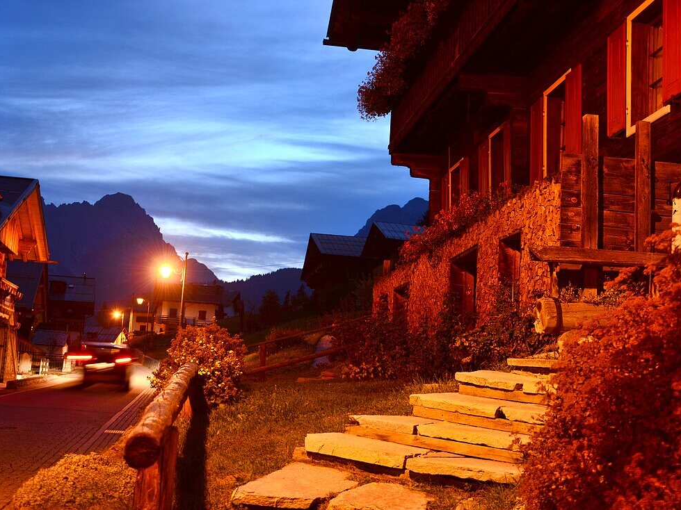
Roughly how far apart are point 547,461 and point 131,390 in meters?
23.0

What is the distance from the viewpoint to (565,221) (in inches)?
359

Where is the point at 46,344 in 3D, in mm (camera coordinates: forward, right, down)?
(56266, -22772, 6972)

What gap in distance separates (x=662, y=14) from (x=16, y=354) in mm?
37033

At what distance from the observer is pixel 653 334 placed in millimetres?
3838

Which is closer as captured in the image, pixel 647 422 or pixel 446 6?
pixel 647 422

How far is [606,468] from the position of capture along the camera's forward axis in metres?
3.76

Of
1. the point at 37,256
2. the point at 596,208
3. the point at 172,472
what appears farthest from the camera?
the point at 37,256

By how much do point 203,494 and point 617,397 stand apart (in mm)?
4161

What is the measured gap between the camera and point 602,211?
8.96 metres

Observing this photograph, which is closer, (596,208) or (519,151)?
(596,208)

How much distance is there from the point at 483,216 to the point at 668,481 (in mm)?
9943

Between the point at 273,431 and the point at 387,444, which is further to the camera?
the point at 273,431

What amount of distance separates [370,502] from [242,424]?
15.2 feet

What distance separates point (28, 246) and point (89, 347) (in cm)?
1892

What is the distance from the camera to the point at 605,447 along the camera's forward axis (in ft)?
12.4

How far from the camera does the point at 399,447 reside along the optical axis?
22.4 feet

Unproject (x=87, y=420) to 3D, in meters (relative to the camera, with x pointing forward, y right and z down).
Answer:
(14.97, -5.20, 3.40)

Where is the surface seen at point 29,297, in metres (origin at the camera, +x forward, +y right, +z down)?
(43.76, -18.72, 2.58)

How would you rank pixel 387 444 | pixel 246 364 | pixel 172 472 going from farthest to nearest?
pixel 246 364 → pixel 387 444 → pixel 172 472

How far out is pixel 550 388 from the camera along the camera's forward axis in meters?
6.46

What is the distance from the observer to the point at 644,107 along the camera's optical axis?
33.3 ft

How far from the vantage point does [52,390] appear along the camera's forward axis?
995 inches
